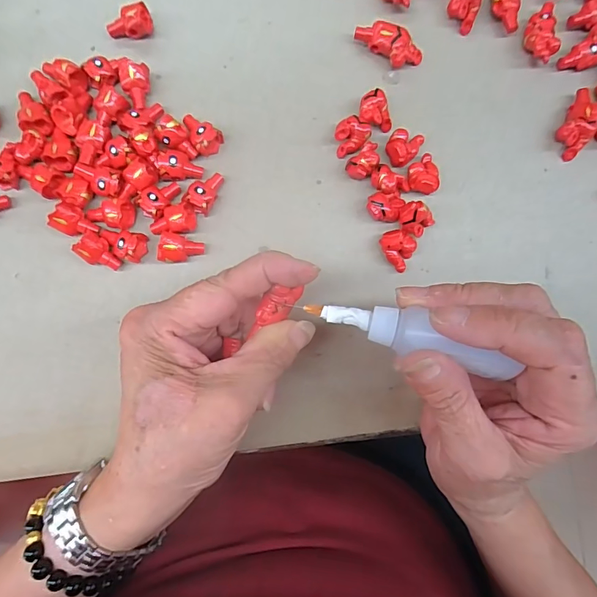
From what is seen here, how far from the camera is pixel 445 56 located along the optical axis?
0.856 feet

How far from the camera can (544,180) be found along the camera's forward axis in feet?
0.845

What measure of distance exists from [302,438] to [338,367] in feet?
0.159

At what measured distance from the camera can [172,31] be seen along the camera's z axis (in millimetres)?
257

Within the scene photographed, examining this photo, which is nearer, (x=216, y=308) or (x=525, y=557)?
(x=216, y=308)

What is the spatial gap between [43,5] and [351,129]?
0.202 m

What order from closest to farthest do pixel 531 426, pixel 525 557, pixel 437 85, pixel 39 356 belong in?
pixel 531 426 → pixel 525 557 → pixel 39 356 → pixel 437 85

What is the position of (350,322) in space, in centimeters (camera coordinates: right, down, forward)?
(2.3, 1.1, 18.6)

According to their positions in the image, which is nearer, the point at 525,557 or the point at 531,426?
the point at 531,426

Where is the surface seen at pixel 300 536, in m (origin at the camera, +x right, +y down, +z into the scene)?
(0.001, 0.143, 0.250)

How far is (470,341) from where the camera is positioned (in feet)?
0.507

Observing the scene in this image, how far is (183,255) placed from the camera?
238mm

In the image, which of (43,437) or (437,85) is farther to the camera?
(437,85)

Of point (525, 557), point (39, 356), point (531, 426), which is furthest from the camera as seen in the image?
point (39, 356)

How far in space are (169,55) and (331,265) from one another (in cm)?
16.3

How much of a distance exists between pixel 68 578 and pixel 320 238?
0.209 m

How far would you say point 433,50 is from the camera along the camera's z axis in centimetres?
26.0

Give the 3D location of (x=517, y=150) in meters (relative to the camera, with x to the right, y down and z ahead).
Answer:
(0.136, -0.092, 0.258)

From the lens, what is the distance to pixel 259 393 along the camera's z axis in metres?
0.180

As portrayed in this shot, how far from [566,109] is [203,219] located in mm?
234

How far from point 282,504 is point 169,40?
0.984ft

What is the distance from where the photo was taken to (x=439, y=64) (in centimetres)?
26.1

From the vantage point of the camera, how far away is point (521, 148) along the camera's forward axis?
0.846 ft
